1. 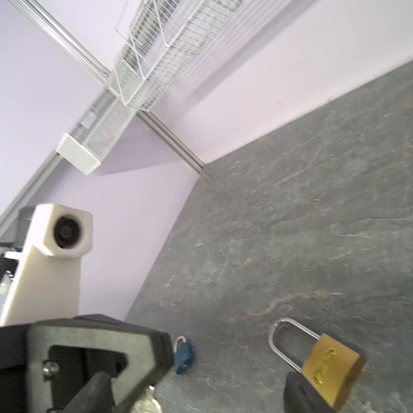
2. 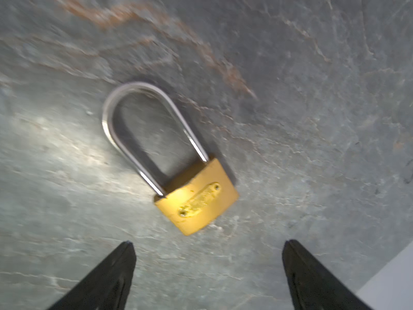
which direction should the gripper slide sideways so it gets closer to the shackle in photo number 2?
Left
